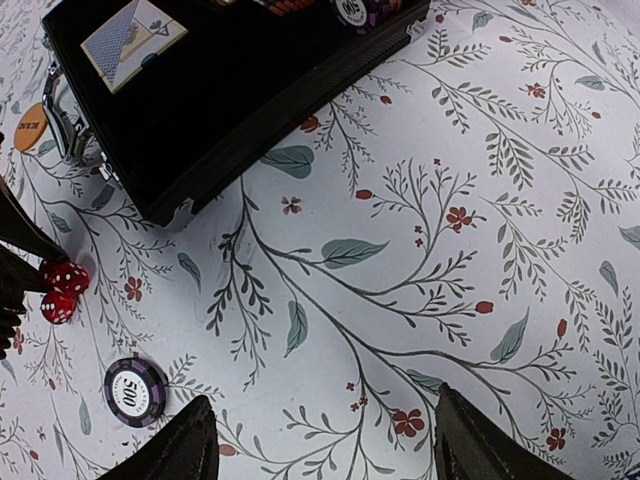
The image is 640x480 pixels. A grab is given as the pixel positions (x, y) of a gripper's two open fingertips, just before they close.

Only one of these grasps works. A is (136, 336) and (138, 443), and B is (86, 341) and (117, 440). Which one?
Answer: A

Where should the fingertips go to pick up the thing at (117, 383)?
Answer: [[119, 340], [156, 443]]

